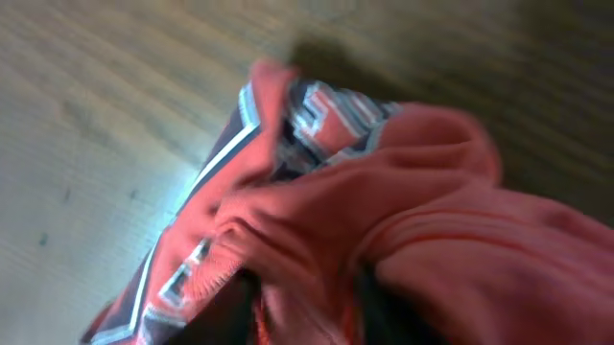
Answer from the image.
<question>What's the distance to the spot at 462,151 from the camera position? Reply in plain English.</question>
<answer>About 10.8 centimetres.</answer>
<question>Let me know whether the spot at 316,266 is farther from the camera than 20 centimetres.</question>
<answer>no</answer>
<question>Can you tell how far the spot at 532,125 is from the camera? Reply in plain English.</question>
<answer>That's 12.2 centimetres.</answer>
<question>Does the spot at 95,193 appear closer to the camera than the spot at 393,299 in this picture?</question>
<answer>no</answer>
